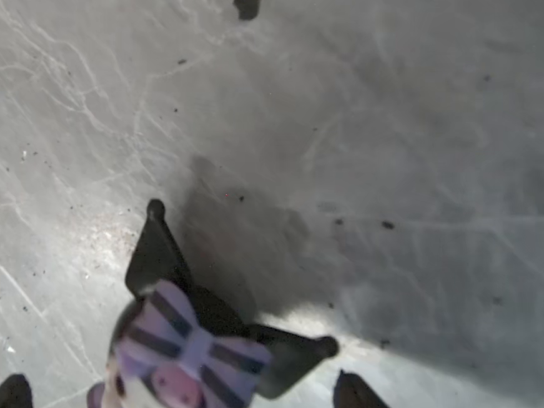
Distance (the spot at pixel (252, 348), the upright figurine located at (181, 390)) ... 0.018 metres
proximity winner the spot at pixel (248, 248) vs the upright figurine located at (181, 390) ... the upright figurine located at (181, 390)
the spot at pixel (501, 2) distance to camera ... 0.093 metres
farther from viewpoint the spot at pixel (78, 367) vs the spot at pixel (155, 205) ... the spot at pixel (78, 367)
